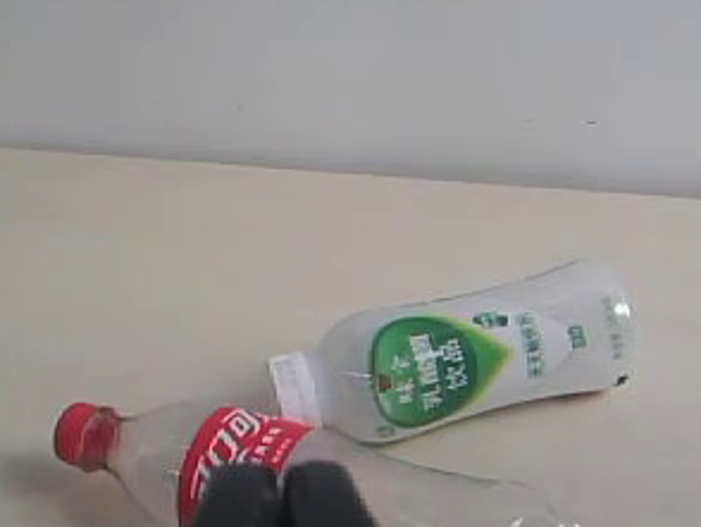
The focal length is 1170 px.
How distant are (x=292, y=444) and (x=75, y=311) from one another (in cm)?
26.9

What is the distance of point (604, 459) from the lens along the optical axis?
56.6 centimetres

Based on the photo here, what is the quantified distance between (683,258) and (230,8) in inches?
13.36

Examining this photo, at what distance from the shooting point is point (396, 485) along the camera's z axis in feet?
1.672

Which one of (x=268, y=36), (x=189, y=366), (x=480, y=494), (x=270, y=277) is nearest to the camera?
(x=480, y=494)

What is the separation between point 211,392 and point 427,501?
174mm

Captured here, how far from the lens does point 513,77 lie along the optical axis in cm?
76.6

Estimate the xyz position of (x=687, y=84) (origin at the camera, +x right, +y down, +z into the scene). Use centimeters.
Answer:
(20.6, -11.0, 73.4)

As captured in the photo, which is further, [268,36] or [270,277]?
[268,36]

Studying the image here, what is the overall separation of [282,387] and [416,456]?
0.075m

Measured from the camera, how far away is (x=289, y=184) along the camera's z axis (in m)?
0.834

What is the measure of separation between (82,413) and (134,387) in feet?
0.284

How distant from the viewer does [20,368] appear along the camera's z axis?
2.206ft

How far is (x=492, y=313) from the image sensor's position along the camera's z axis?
1.867 feet

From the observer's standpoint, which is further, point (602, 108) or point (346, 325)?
point (602, 108)

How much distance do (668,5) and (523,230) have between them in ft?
0.522

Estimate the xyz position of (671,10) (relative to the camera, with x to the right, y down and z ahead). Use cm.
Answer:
(18.9, -15.0, 70.8)

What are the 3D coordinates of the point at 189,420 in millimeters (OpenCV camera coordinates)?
(-73, 71, 530)

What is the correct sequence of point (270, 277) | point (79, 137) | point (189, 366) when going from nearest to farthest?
1. point (189, 366)
2. point (270, 277)
3. point (79, 137)

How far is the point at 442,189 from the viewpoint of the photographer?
806mm

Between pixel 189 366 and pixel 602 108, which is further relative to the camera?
pixel 602 108

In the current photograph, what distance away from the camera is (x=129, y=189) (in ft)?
2.789

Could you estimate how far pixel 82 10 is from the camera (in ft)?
2.750
